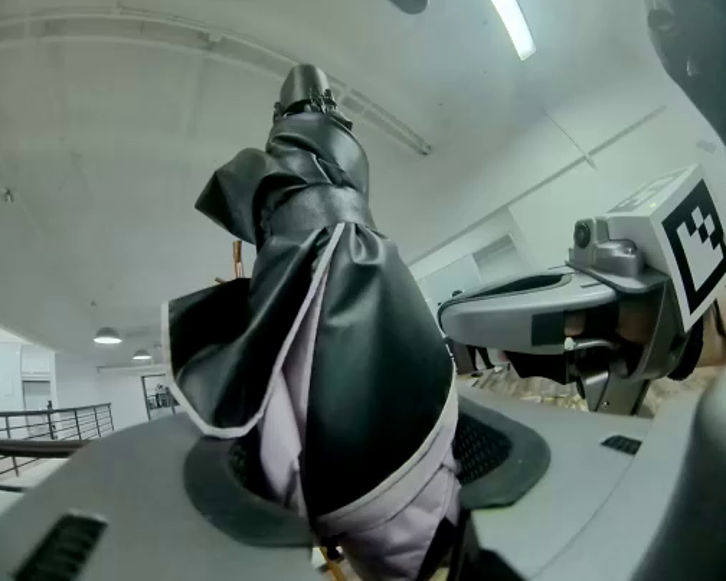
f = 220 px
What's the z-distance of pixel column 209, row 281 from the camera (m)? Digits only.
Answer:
4.15
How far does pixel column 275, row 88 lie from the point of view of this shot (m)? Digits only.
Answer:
1.54
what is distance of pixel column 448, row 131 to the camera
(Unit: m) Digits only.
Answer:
2.45
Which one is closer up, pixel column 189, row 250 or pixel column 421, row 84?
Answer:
pixel column 421, row 84
